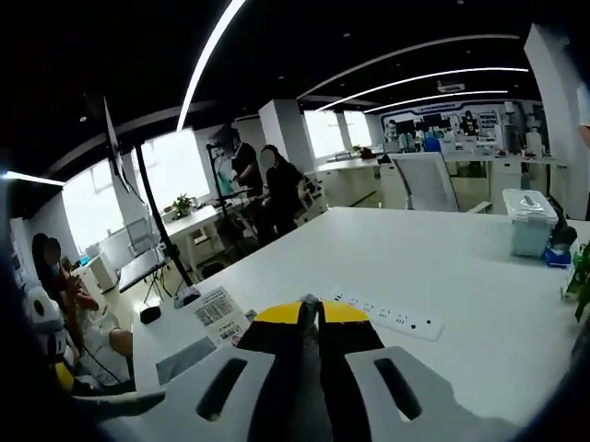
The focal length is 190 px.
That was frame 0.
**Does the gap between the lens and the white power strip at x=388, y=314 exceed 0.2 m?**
Yes.

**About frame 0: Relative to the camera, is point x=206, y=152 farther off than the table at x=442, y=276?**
Yes.

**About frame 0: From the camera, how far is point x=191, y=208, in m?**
Around 2.78 m.

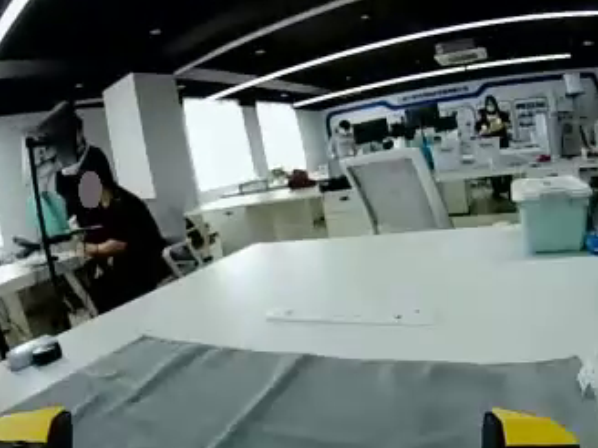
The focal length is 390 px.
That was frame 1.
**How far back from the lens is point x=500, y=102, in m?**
Around 5.60 m.

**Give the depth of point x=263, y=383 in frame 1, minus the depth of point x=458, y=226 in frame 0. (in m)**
-0.11 m.

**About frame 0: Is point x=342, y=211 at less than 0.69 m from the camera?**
No.

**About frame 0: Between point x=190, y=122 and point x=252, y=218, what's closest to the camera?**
Point x=252, y=218.

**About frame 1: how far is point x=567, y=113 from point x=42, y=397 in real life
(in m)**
Around 3.88 m.

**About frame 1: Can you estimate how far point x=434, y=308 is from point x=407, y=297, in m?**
Around 0.07 m.

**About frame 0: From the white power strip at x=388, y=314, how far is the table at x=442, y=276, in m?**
Around 0.18 m.

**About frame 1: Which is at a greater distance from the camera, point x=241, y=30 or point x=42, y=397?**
Point x=241, y=30.

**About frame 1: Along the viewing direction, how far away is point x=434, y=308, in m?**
Around 0.57 m.

